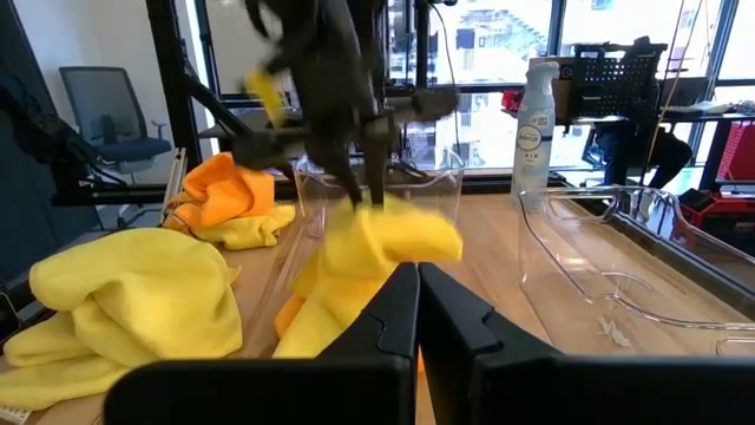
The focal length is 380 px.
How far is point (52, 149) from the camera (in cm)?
70.5
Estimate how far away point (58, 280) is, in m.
0.305
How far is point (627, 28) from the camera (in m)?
2.869
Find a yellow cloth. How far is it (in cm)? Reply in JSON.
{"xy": [135, 287], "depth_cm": 33.5}
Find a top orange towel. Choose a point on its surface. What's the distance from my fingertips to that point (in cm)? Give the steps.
Where the fingertips would meet: pixel (420, 279), depth ≈ 10.9 cm
Top orange towel: pixel (229, 190), depth ≈ 58.8 cm
Ahead = object depth - fingertip depth = 58.8 - 10.9 = 47.9 cm
Right of the fingertips ≈ -24.7 cm
Down from the fingertips ≈ -5.5 cm
Distance = √(ahead² + right² + down²) = √(47.9² + (-24.7)² + (-5.5)²) = 54.2 cm
